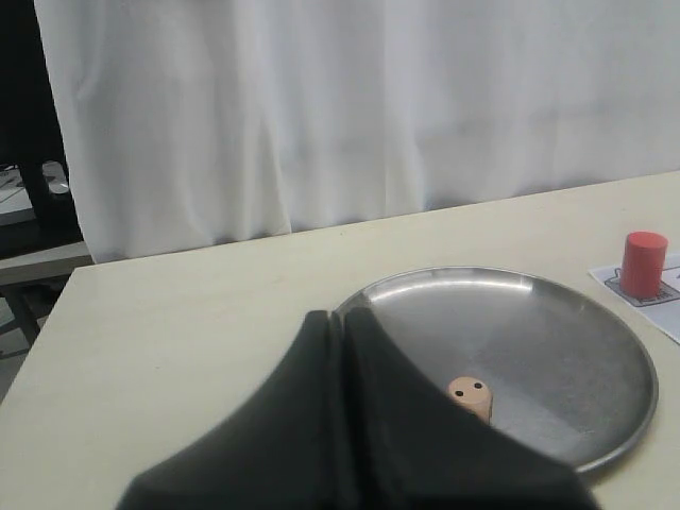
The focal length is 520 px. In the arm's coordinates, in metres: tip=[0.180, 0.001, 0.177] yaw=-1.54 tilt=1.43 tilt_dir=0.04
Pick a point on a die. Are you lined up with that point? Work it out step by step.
Die: pixel (471, 396)
Where the gripper would land if lowered straight down: below the image
Offset right in the image ~ 0.081 m
Offset up in the image ~ 0.172 m
Image right, in the arm's axes = (cos(yaw), sin(yaw)) = (cos(-1.54), sin(-1.54)) = (0.031, -1.000)
Image up, in the arm's axes = (-sin(yaw), cos(yaw)) = (1.000, 0.031)
Move = offset right * image right + offset up * image up = 0.081 * (0.031, -1.000) + 0.172 * (1.000, 0.031) = (0.175, -0.076) m
Goal = tip + move = (0.180, 0.001) + (0.175, -0.076) = (0.355, -0.075) m
Length of the move = sqrt(0.175**2 + (-0.076)**2) = 0.191 m
Lined up (within 0.02 m)? 0.191 >= 0.02, so no
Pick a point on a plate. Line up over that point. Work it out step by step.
Plate: pixel (551, 352)
Where the gripper would land if lowered straight down: below the image
Offset right in the image ~ 0.162 m
Offset up in the image ~ 0.239 m
Image right, in the arm's axes = (cos(yaw), sin(yaw)) = (cos(-1.54), sin(-1.54)) = (0.031, -1.000)
Image up, in the arm's axes = (-sin(yaw), cos(yaw)) = (1.000, 0.031)
Move = offset right * image right + offset up * image up = 0.162 * (0.031, -1.000) + 0.239 * (1.000, 0.031) = (0.244, -0.155) m
Goal = tip + move = (0.180, 0.001) + (0.244, -0.155) = (0.424, -0.154) m
Length of the move = sqrt(0.244**2 + (-0.155)**2) = 0.289 m
Lined up before the move (within 0.02 m)? 0.289 >= 0.02, so no
